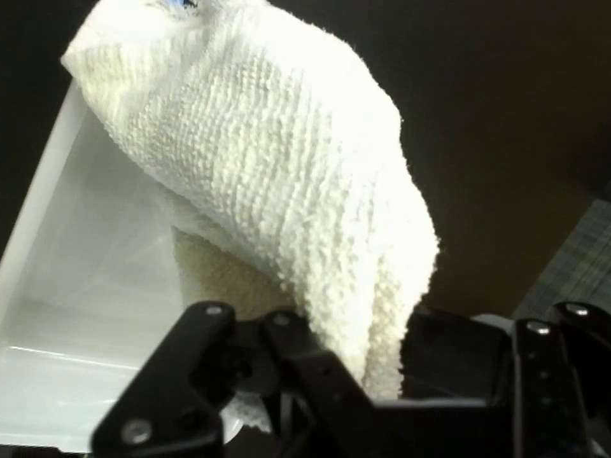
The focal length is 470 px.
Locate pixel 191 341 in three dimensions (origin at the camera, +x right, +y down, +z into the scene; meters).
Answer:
(-0.027, 0.027, 0.109)

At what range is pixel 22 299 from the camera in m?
0.41

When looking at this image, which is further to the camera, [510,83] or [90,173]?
[510,83]

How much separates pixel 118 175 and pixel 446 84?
1.120ft

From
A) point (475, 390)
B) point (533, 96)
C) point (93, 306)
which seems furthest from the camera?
point (533, 96)

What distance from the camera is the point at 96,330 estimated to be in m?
0.47

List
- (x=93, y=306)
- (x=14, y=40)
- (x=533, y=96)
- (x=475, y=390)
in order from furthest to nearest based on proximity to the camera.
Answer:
(x=533, y=96)
(x=93, y=306)
(x=14, y=40)
(x=475, y=390)

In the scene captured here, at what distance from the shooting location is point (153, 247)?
434mm

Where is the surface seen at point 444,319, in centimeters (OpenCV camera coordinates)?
(3.9, 2.6, 13.6)

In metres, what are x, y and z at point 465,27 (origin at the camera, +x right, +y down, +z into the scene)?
(0.157, -0.199, 0.475)

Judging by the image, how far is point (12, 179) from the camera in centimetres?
37.4

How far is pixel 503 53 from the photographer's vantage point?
511mm

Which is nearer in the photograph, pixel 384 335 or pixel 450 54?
pixel 384 335

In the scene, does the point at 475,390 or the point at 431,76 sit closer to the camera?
the point at 475,390

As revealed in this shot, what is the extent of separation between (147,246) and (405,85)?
0.982ft

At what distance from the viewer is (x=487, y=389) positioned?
0.428 ft

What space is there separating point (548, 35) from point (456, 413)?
550 millimetres

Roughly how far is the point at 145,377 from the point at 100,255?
0.36m

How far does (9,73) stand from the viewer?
338 mm

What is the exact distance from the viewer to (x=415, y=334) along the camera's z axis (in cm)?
13.7

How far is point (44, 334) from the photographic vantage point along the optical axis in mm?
444

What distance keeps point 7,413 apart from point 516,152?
25.05 inches

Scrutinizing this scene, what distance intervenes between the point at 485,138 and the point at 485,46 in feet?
0.35
